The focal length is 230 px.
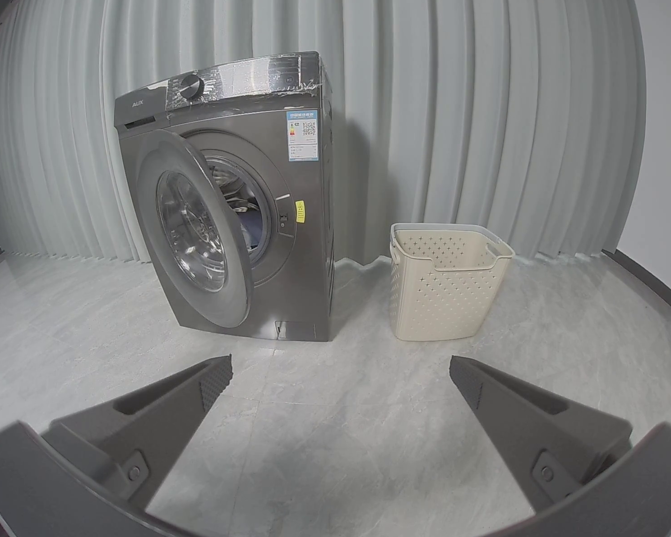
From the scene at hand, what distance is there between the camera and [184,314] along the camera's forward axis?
789mm

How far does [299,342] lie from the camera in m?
0.82

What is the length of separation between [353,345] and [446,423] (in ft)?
1.27

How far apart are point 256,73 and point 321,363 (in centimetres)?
81.6

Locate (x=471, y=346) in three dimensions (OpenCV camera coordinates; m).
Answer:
(0.486, 0.290, 0.766)

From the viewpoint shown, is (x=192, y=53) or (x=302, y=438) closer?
(x=302, y=438)

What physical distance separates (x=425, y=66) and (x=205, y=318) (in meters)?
1.33

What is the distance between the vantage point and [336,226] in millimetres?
1153

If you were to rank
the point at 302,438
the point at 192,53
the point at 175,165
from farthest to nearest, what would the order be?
the point at 192,53, the point at 302,438, the point at 175,165

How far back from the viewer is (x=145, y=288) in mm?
1057

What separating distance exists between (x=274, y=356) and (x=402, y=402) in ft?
1.40

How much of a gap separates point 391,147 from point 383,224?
38.2cm

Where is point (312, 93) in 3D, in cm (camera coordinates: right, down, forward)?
(-4.7, -35.7, 40.1)

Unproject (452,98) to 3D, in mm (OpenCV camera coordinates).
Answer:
(520, -733, 803)

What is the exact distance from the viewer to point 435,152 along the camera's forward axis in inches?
37.74

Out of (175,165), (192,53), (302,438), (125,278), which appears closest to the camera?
(175,165)

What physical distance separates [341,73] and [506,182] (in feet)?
3.21

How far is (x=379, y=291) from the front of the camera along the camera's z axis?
3.494 feet

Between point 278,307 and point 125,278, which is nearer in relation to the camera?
point 278,307

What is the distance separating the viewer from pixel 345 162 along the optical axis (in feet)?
3.23

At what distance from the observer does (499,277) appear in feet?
2.14

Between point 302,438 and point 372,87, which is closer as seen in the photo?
point 302,438

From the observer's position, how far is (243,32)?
2.191 ft
